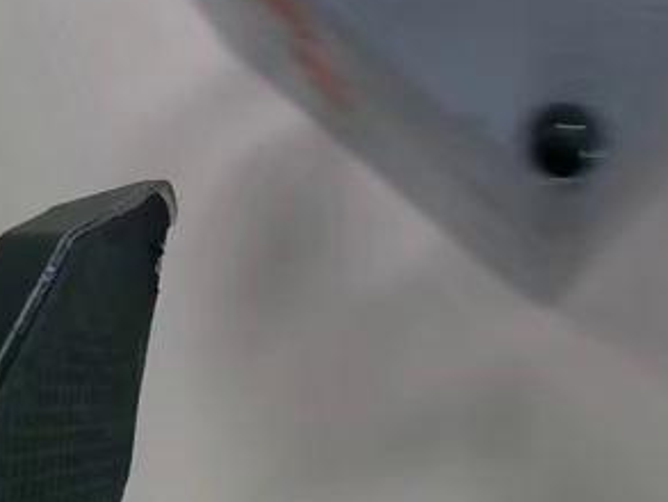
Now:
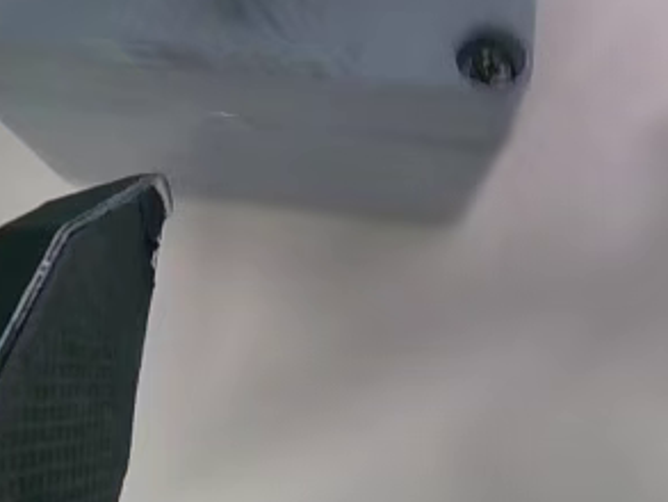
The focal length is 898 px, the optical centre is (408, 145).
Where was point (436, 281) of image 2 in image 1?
out of view
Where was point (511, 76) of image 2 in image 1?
moved
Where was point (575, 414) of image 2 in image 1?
out of view
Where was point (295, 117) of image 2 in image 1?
moved
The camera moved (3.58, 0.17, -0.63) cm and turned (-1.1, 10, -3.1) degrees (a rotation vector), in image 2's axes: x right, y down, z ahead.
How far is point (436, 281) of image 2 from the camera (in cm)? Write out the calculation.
In image 1: out of view, so can't triangulate
Estimated depth ≈ 13.9 cm
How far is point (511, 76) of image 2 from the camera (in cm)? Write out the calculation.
In image 1: it moved, so can't triangulate
Estimated depth ≈ 9.8 cm
